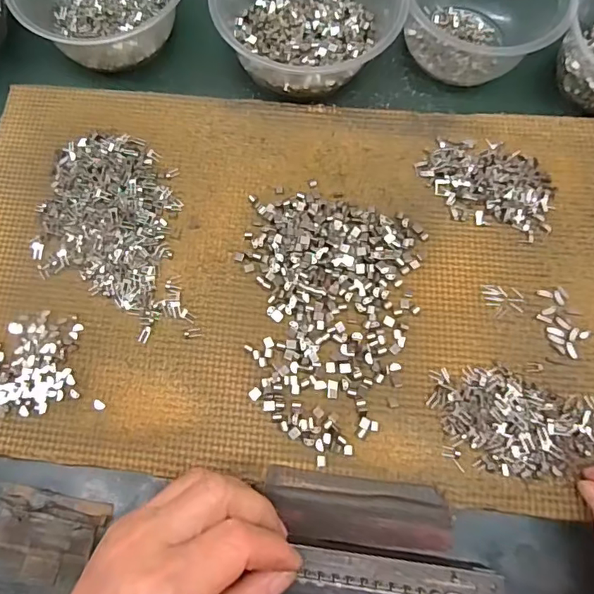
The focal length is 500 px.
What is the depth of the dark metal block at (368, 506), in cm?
27.8
